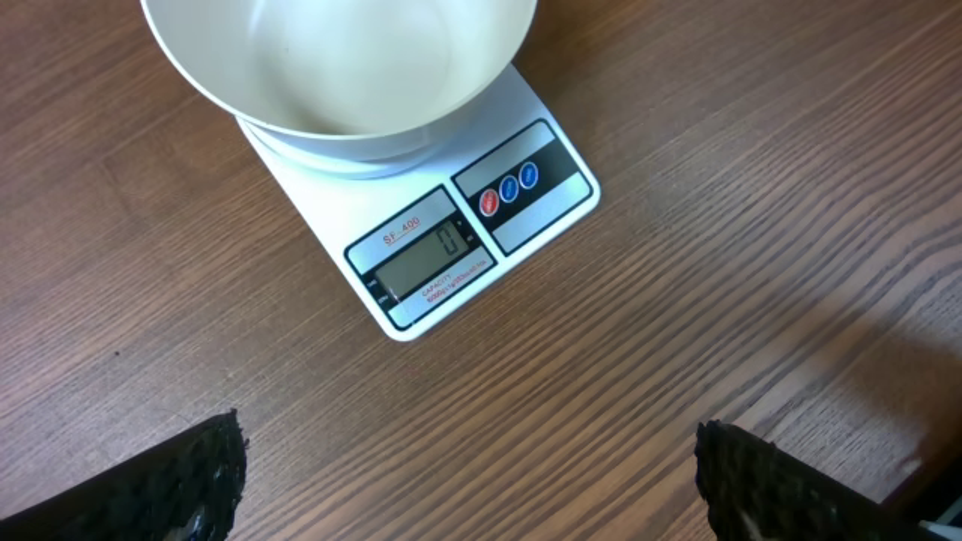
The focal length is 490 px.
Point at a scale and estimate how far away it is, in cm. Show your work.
Location: (429, 230)
Endpoints: (318, 237), (529, 88)
Size in the image = √((529 − 318)² + (237 − 88)²) = 258 px
Physical size ≈ 14.9 cm
Depth = focal length × physical size / size in the image = 490 × 14.9 / 258 = 28.3 cm
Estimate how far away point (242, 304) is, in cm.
27.7
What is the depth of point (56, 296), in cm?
26.9
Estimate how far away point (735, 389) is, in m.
0.295
